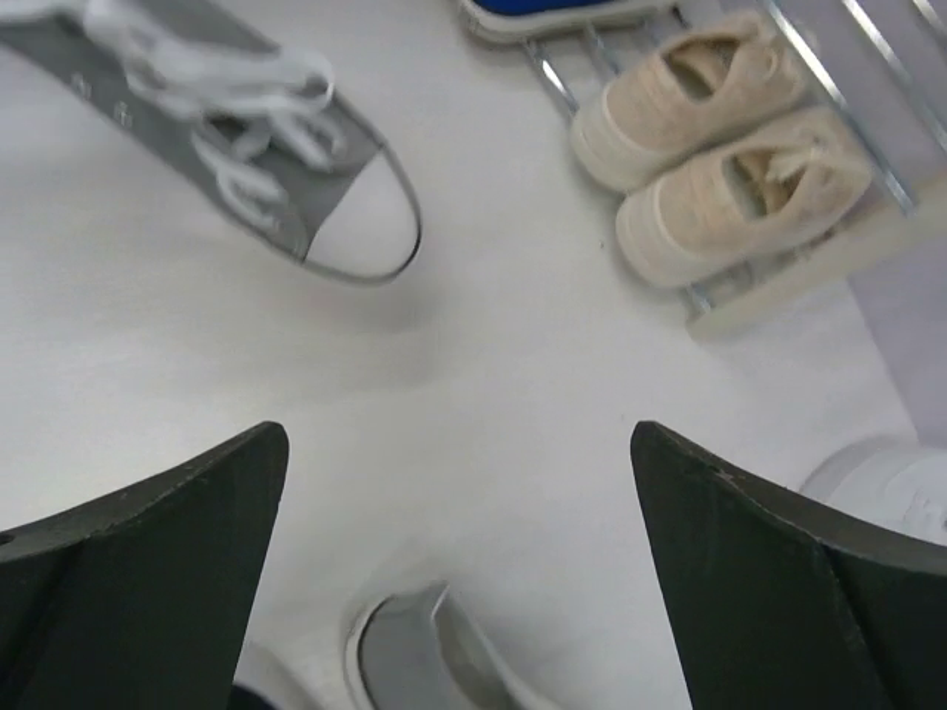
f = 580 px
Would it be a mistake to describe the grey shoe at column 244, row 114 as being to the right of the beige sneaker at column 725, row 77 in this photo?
yes
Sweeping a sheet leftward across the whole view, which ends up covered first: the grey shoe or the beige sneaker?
the beige sneaker
